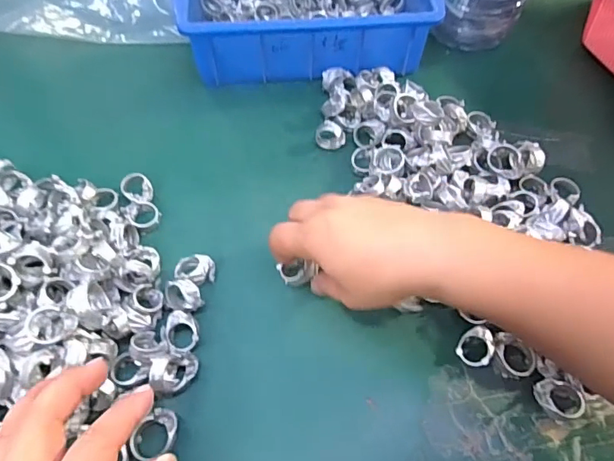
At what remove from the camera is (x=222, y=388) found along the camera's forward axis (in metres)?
0.322

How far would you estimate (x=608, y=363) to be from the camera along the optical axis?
0.741 ft

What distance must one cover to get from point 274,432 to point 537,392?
0.181 m

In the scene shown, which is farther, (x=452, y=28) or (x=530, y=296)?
(x=452, y=28)

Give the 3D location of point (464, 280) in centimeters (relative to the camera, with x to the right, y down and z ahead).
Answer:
(8.2, 2.6, 24.0)

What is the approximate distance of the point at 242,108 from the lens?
45.3 cm

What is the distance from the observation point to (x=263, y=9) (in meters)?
0.488

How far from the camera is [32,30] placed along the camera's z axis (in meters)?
0.498

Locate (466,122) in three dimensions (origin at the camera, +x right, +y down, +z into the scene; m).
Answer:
(0.148, -0.099, 0.425)

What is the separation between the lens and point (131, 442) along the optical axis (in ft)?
0.954

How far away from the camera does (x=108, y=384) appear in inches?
11.75

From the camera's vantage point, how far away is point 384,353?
1.087ft

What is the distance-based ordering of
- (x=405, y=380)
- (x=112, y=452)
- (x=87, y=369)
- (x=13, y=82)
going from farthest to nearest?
(x=13, y=82), (x=405, y=380), (x=87, y=369), (x=112, y=452)

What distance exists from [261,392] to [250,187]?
6.86 inches

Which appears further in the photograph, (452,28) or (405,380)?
(452,28)

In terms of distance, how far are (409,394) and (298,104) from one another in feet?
0.931

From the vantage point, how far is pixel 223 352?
33.3 centimetres

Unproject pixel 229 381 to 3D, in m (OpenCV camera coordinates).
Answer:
(-0.055, 0.107, 0.325)

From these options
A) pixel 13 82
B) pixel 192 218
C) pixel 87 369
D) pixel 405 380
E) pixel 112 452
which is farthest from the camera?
pixel 13 82

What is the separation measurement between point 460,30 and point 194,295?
39.4cm

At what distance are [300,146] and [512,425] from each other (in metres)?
0.281

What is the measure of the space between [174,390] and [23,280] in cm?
12.5

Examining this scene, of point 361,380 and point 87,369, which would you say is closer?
point 87,369
